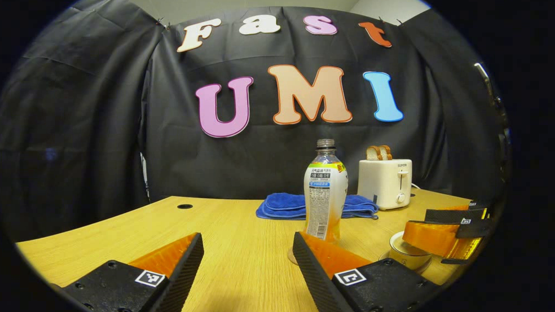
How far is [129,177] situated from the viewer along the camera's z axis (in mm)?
520

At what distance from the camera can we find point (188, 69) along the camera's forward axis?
744 millimetres

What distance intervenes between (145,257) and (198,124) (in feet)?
2.507

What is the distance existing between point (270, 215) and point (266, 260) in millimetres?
207

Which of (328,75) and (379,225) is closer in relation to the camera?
(379,225)

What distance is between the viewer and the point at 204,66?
2.474 feet

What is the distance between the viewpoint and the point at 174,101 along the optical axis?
692 mm

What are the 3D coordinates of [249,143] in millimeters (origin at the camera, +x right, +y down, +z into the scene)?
(-116, -61, 737)

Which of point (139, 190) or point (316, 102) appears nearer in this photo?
point (139, 190)

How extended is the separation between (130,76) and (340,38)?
1.192 m

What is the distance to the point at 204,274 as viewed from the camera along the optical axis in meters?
0.178

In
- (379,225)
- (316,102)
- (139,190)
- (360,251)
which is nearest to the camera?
(360,251)

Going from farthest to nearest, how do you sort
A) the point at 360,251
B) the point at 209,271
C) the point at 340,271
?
the point at 360,251 → the point at 209,271 → the point at 340,271

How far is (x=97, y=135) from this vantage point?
0.393 meters

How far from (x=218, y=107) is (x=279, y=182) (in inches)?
18.68

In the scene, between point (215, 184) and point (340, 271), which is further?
point (215, 184)

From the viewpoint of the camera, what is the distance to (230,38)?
2.549ft

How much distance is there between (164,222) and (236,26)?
1.206 m

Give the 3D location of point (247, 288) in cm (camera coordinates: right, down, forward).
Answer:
(-2.8, 18.8, 15.8)

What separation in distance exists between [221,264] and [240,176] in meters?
0.536

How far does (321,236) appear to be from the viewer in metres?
0.218

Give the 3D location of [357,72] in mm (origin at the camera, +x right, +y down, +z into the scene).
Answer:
(447, -491, 770)

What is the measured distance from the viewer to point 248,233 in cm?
34.5
